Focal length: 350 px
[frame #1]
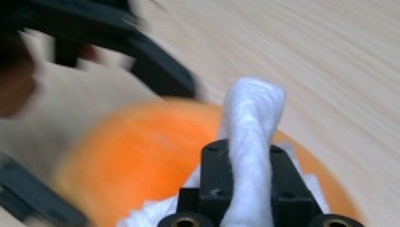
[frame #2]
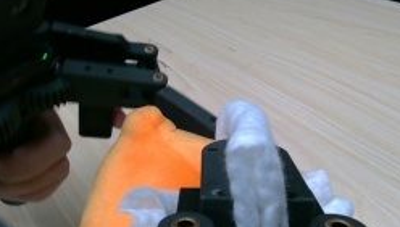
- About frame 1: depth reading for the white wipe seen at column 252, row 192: 7 cm.
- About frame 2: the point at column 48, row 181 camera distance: 19 cm.
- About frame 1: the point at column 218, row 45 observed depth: 33 cm.
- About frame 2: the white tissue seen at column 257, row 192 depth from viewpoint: 8 cm.
